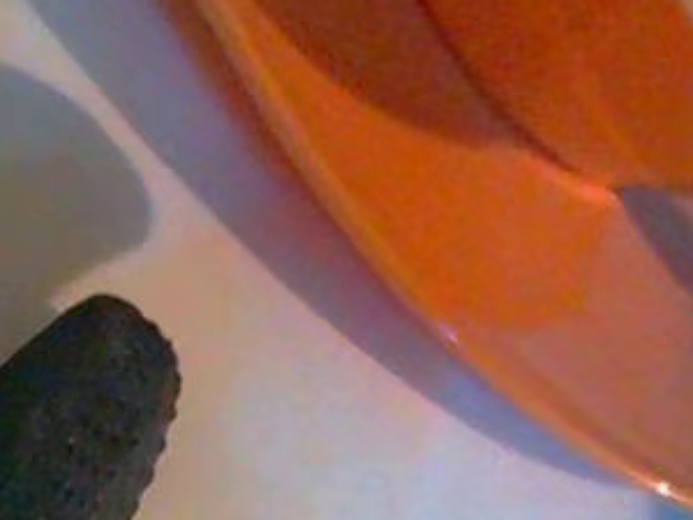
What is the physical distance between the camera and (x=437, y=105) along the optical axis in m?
0.17

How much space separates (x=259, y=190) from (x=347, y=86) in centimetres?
2.7

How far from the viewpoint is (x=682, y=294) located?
0.698 feet

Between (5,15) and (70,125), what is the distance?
1.7 cm

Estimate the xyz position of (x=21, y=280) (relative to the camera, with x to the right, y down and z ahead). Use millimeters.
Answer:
(-37, 2, 108)

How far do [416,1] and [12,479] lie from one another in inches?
5.23

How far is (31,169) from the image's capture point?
11.5 centimetres

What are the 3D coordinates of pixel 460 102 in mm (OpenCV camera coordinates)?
(22, -30, 178)

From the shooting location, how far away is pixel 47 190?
11.5 cm

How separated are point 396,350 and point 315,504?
0.03 metres

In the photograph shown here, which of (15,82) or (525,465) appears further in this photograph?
(525,465)

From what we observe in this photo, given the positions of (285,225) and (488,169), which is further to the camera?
(488,169)

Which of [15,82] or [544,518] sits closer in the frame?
[15,82]

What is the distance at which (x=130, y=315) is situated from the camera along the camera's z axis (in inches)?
3.69

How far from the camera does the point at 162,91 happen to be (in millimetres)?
135

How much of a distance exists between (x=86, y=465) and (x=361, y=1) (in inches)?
4.34

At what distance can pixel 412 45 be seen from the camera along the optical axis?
172 mm

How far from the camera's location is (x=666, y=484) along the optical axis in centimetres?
15.9

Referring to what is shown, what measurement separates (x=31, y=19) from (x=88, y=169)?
2.3 cm

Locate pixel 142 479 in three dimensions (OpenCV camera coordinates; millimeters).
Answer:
(-19, 21, 88)

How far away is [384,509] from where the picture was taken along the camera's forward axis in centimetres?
13.0
